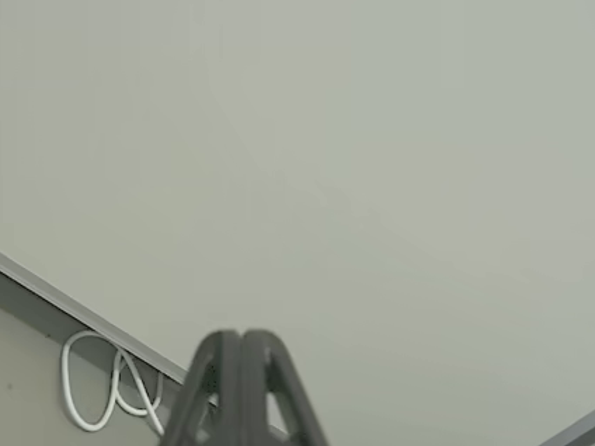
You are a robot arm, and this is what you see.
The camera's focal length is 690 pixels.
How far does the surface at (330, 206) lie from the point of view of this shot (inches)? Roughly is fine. Looks like 28 in.
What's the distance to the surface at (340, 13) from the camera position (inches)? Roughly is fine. Maybe 24 in.
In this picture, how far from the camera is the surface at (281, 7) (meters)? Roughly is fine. That's 0.62 m.
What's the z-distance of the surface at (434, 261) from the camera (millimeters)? Maybe 736 mm.
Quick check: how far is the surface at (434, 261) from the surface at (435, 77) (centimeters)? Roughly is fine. Just about 19 cm.
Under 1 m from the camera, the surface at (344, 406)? Yes
